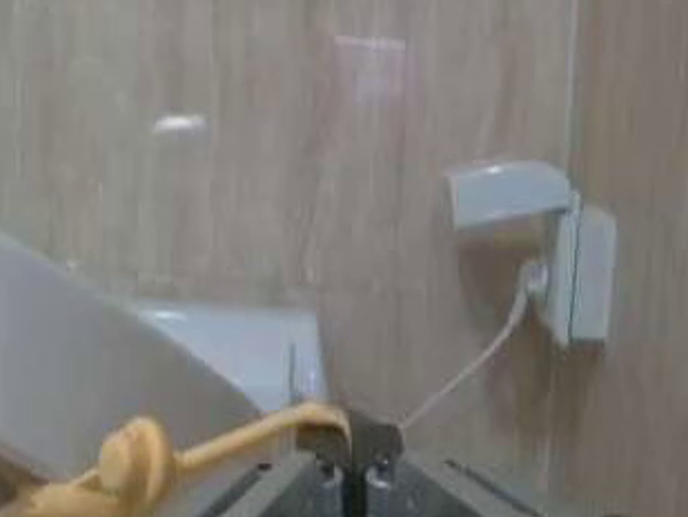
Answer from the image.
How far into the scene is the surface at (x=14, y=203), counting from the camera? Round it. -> ~31 inches
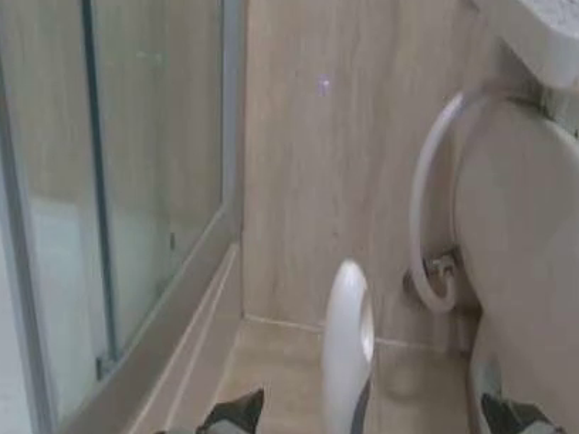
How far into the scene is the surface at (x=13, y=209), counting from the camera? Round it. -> ~14 inches
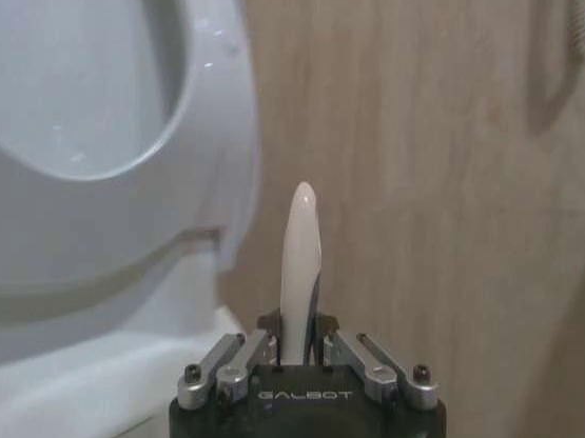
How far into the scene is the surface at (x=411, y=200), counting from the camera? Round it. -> ~23 inches
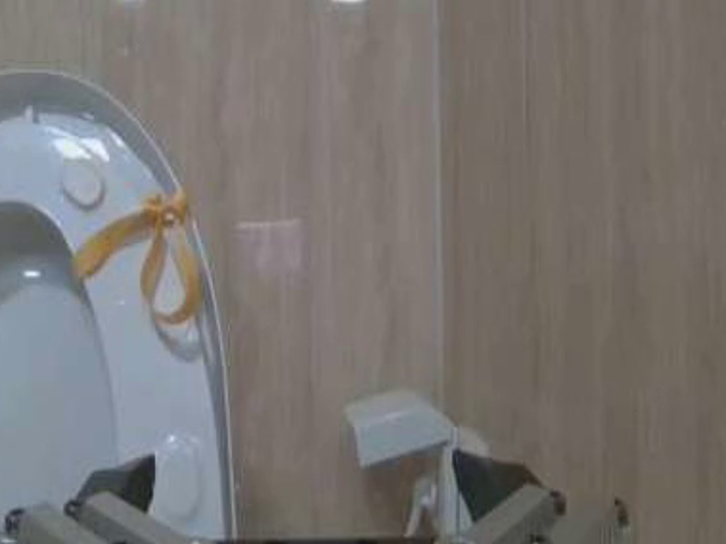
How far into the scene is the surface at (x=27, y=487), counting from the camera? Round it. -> ~20 inches
